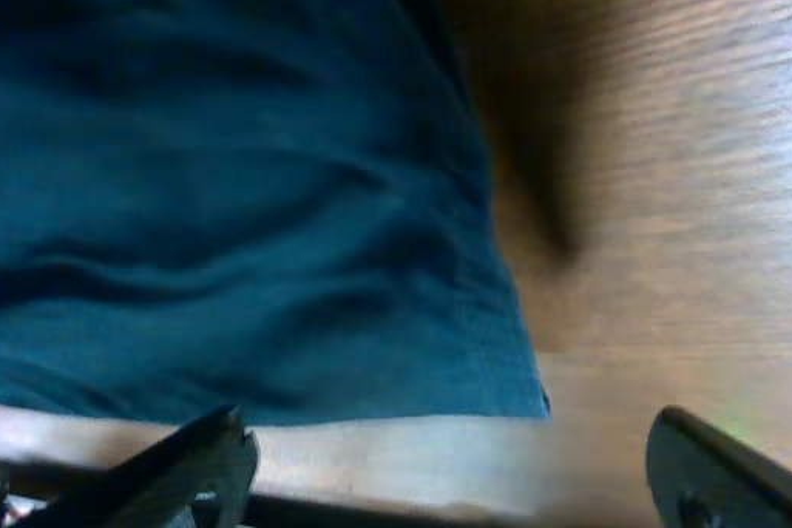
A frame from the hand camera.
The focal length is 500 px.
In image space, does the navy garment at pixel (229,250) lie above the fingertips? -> Yes.
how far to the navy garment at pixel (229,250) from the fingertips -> Something like 7.6 centimeters.
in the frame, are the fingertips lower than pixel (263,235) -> Yes.
